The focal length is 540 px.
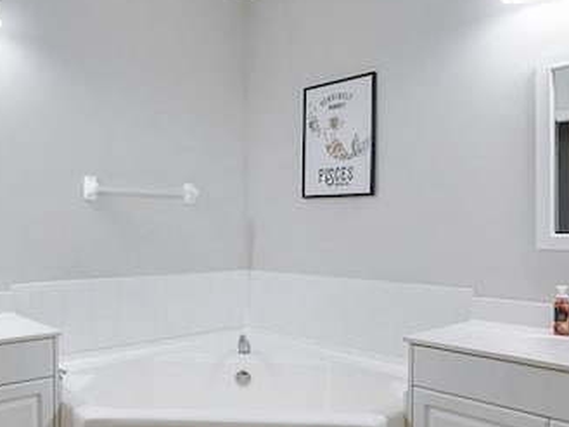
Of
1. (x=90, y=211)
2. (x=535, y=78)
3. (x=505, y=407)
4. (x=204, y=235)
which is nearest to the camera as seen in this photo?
(x=505, y=407)

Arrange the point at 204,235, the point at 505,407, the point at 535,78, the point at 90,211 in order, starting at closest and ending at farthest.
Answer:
the point at 505,407, the point at 535,78, the point at 90,211, the point at 204,235

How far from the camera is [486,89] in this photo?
7.62 ft

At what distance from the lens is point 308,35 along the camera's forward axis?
2980 mm

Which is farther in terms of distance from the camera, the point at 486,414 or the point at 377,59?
the point at 377,59

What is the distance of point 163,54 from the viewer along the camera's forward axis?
9.53ft

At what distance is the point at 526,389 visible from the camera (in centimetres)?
172

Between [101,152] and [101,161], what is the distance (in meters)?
0.04

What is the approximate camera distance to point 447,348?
190 cm

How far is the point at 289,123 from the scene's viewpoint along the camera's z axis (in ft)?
10.1

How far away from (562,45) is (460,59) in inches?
15.4

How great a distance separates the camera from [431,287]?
8.01ft

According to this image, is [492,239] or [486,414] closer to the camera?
[486,414]

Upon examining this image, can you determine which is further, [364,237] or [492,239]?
[364,237]

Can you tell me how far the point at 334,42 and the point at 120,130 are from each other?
119 centimetres

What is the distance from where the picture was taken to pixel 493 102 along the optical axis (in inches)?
90.7

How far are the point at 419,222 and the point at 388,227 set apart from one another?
16cm

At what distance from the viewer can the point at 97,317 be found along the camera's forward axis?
2.55 metres

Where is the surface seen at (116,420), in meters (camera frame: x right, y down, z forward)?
(-0.59, 0.73, 1.84)

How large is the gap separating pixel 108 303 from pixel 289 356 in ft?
3.10

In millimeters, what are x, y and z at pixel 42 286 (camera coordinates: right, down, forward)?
(-1103, 330, 2370)

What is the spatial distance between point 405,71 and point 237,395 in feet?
5.73

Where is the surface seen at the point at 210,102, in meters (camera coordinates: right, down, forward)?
(-0.43, -0.63, 3.11)
